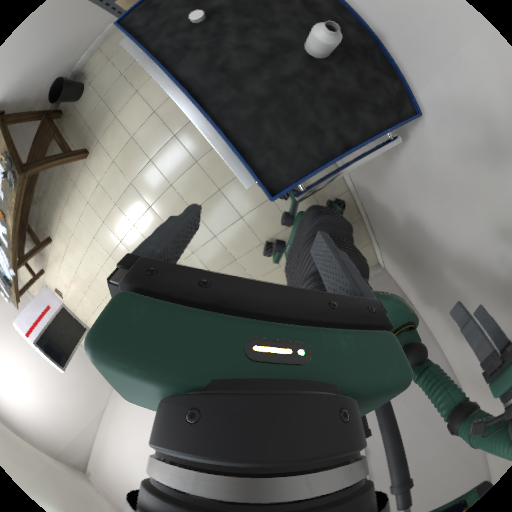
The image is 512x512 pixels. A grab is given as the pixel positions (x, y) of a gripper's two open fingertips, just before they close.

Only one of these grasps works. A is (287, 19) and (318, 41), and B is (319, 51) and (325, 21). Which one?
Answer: B

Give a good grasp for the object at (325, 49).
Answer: [[303, 26], [346, 47]]

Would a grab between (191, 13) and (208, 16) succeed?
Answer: Yes

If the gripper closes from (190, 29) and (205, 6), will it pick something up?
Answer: Yes

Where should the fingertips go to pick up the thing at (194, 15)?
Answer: [[186, 22], [210, 12]]

